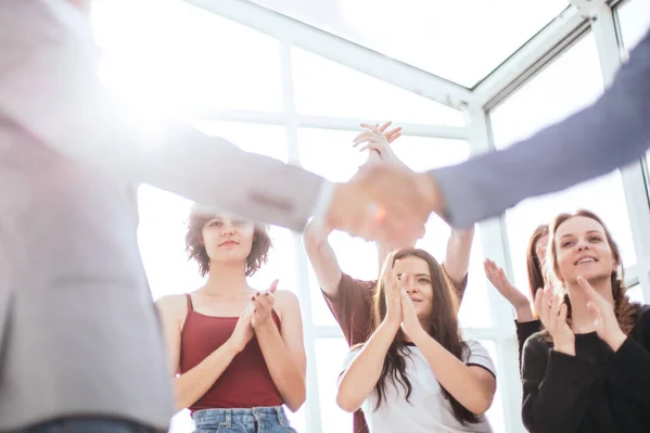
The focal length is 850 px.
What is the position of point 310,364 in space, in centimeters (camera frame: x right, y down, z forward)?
(-6, 64, 367)

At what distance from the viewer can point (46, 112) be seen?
2.55 feet

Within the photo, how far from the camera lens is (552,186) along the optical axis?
45.5 inches

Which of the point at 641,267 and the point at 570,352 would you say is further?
the point at 641,267

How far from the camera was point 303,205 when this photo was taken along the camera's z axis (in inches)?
39.8

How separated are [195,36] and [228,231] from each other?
1.78 meters

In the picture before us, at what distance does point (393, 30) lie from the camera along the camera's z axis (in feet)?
14.0

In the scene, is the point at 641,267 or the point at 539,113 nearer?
the point at 641,267

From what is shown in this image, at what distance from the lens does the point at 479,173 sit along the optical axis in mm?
1113

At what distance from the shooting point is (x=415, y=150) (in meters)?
4.40

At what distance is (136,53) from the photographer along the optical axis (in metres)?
3.83

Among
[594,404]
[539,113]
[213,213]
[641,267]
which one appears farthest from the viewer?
[539,113]

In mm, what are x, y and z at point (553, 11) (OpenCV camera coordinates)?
(1072, -961, 3960)

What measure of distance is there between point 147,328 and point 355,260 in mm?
3047

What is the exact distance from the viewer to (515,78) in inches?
170

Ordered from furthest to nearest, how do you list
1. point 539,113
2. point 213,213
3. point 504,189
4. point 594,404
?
point 539,113, point 213,213, point 594,404, point 504,189

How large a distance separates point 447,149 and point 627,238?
1275 millimetres

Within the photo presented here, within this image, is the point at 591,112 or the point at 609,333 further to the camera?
the point at 609,333

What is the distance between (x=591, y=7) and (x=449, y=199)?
9.79 ft

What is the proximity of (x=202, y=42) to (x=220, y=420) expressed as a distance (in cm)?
236

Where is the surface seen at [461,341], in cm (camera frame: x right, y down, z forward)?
(42, 38, 260)

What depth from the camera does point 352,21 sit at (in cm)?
425

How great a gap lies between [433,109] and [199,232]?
2.21 metres
